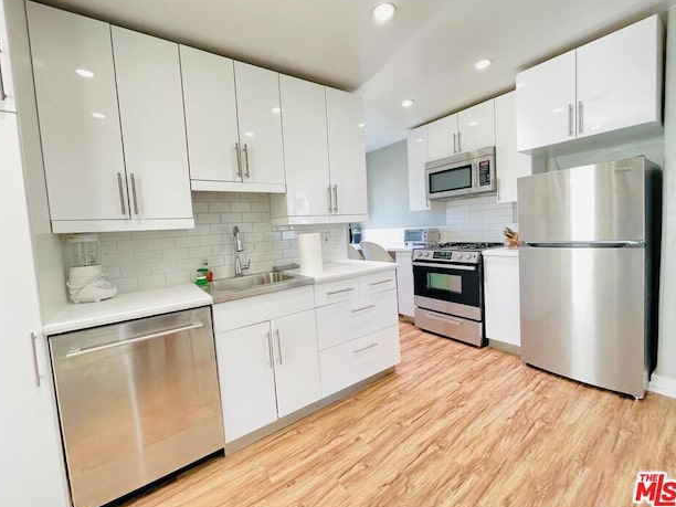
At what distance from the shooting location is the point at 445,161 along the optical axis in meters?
3.29

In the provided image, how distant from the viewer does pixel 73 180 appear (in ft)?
4.96

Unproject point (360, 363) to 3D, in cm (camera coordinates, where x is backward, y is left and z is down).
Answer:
(-225, -17, 83)

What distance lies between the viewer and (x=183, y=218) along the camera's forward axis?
1805 mm

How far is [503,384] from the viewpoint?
228 centimetres

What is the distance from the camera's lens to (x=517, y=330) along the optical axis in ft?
8.75

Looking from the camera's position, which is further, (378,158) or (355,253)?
(378,158)

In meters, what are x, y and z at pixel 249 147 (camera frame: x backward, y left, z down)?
(-2.03, 0.61, -0.73)

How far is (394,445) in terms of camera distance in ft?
5.67

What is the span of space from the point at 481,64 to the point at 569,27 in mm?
564

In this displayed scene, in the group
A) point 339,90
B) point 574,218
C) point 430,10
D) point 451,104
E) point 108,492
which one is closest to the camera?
point 108,492

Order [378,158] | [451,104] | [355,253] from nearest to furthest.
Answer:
[451,104], [355,253], [378,158]

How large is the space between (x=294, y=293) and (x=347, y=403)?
938 mm

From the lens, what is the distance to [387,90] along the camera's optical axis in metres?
2.67

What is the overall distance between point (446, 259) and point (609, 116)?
161cm

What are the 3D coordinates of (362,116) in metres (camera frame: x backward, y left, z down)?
(-2.62, -0.22, -1.22)

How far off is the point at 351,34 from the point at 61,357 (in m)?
2.27

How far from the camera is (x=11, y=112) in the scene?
1.12 meters

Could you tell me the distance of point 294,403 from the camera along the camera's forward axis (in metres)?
1.93

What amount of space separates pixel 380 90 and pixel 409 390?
256cm

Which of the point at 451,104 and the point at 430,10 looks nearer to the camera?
the point at 430,10

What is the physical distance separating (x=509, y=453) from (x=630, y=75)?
8.08 feet
